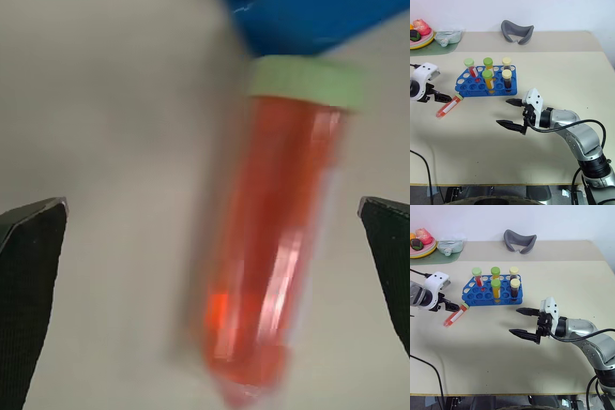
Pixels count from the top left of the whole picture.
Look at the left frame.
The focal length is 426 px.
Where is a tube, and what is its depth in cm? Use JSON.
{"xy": [272, 239], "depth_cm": 13.1}
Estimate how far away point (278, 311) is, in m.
0.133
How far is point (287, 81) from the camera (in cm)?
12.8
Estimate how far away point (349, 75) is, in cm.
13.1
